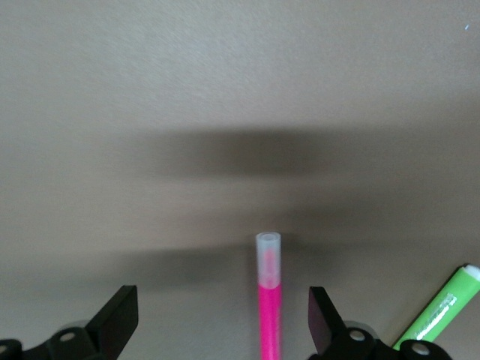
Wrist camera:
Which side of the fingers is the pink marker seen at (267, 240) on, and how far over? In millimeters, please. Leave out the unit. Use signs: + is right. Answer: +27
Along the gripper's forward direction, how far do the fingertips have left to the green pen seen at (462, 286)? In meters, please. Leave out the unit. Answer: 0.033
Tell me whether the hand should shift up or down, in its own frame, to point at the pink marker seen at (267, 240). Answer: up
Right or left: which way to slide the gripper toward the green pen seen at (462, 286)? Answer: right
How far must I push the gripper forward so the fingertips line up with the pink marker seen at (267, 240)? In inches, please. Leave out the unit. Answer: 1.2
